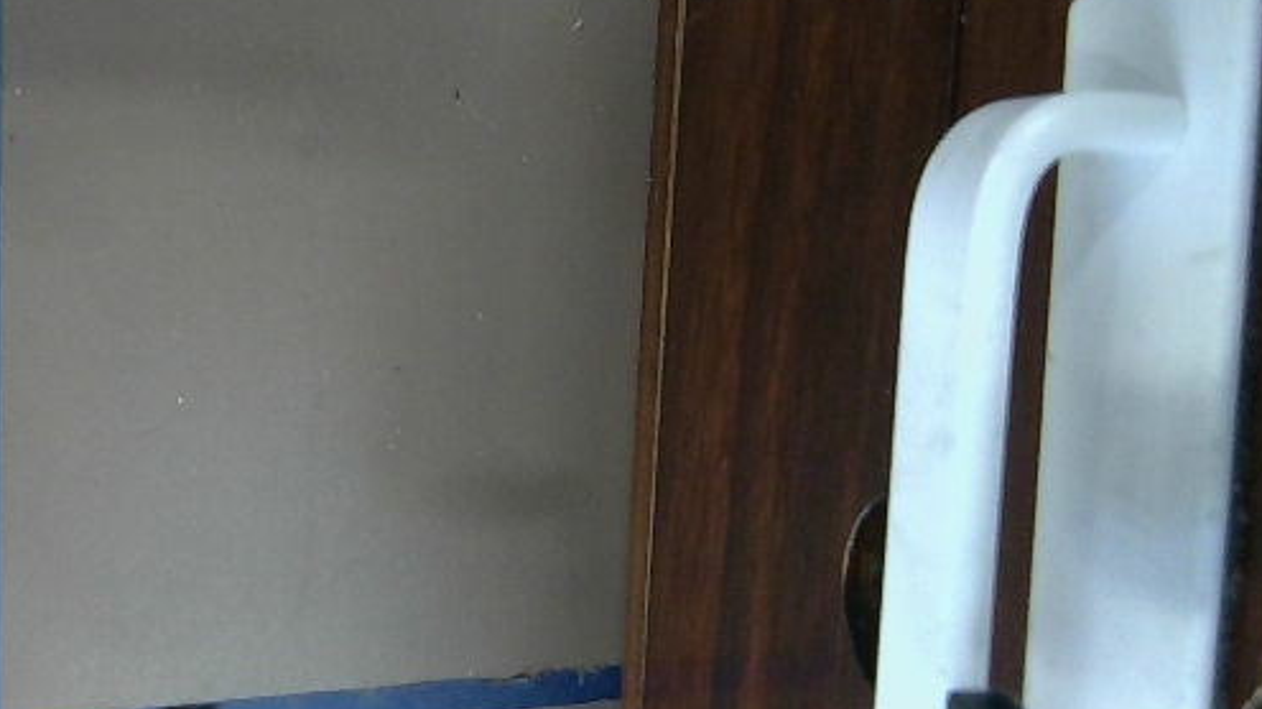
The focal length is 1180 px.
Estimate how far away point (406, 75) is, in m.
0.286
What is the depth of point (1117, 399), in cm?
15.2
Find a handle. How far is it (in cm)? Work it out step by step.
Position in the image: (1153, 121)
Endpoints: (899, 407), (1232, 433)
Size in the image = sqrt((1232 - 899)^2 + (433 - 407)^2) = 334 px
Actual size ≈ 3.9 cm
Depth = focal length * actual size / size in the image = 1180 * 3.9 / 334 = 13.8 cm
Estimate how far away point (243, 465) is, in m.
0.282
